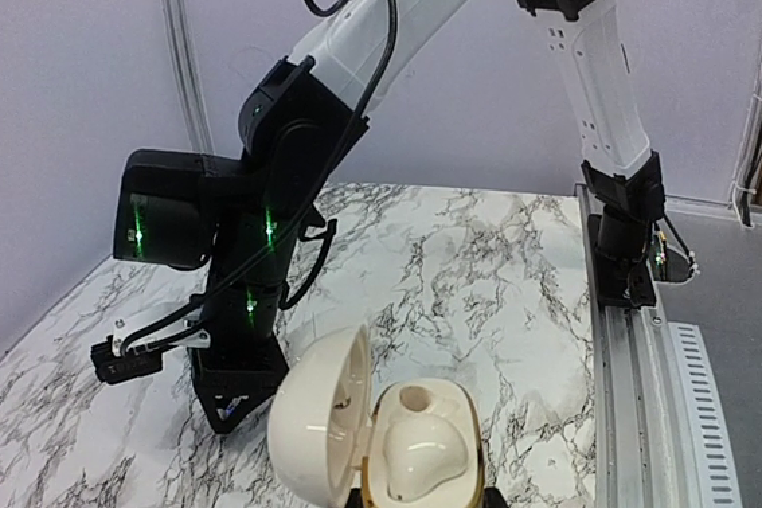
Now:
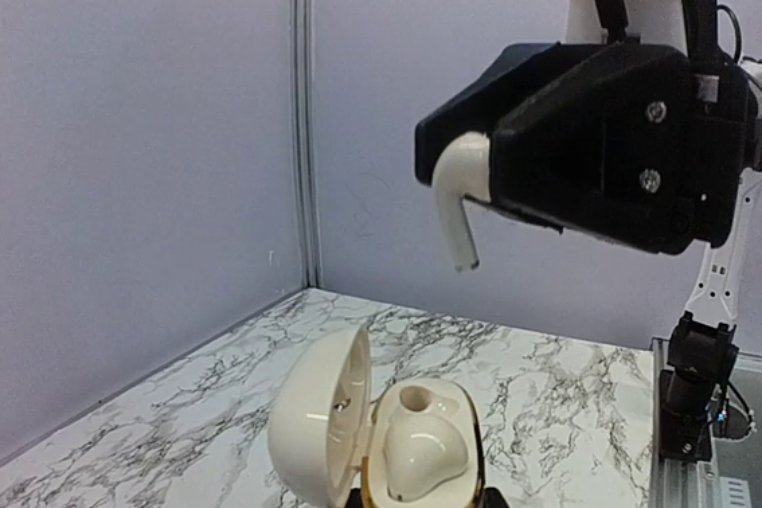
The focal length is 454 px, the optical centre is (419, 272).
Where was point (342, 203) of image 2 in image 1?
[226, 85]
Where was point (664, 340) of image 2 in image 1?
[586, 186]
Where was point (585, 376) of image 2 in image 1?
[506, 227]
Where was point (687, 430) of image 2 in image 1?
[625, 274]
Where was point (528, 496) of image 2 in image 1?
[458, 361]
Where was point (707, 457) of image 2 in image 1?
[651, 302]
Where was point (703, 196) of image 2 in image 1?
moved
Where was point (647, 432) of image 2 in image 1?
[581, 279]
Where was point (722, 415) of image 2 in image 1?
[660, 258]
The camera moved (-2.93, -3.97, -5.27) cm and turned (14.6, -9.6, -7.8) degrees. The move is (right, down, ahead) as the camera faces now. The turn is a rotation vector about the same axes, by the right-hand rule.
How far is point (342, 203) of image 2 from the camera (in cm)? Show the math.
Same point in image 1: (226, 85)
Lens distortion: too large to triangulate
Estimated depth ≈ 93.9 cm
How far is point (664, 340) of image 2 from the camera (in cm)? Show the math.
Same point in image 1: (586, 186)
Lens distortion: too large to triangulate
Estimated depth ≈ 71.5 cm
